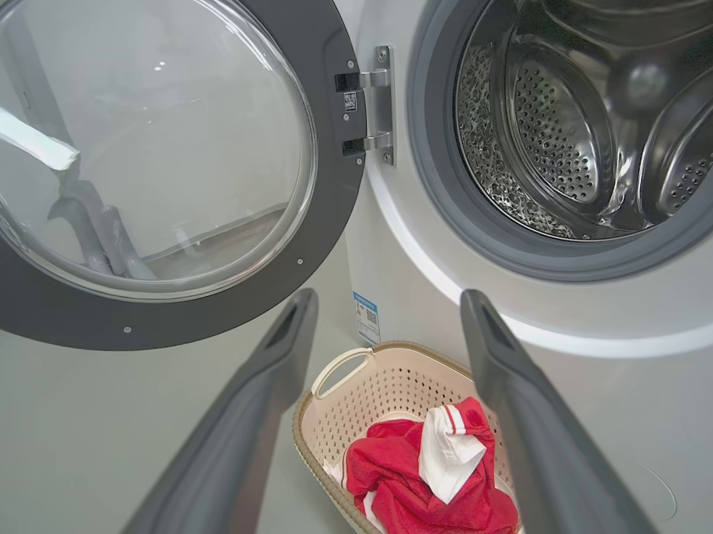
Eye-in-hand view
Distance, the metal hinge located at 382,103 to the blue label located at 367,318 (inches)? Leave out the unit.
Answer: 14.4
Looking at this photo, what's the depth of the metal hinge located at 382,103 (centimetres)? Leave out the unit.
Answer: 43.5
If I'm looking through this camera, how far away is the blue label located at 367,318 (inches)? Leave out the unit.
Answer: 25.8
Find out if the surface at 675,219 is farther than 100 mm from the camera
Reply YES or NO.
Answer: YES
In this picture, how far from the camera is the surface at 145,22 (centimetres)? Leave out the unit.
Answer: 27.7
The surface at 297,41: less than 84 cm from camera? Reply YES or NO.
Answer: YES
